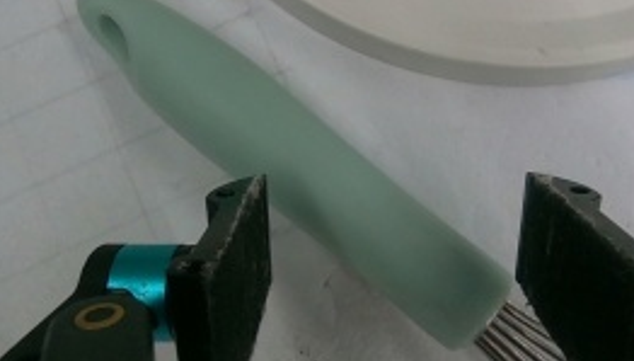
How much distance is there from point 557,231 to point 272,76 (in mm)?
86

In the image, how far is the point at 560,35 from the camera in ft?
0.419

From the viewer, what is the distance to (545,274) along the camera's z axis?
3.53 inches

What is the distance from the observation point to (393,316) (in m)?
0.133

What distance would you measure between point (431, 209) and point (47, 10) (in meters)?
0.119

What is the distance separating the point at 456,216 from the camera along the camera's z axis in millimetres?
136

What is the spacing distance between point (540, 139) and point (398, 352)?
67mm

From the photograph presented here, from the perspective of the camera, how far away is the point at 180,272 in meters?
0.068

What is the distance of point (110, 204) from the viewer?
0.141 metres

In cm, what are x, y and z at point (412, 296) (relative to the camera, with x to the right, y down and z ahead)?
(2.1, 2.5, 11.3)

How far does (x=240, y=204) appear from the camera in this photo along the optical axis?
8.6 centimetres

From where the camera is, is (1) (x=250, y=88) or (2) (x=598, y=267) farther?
(1) (x=250, y=88)

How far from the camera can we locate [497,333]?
0.131m

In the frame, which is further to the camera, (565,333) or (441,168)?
(441,168)

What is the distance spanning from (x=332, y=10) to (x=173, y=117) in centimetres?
4.8

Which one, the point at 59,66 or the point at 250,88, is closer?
the point at 250,88

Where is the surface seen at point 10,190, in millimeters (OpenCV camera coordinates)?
(-81, 3, 143)

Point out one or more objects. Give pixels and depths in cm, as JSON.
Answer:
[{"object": "mint-green handle", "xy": [289, 134], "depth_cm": 12.2}]
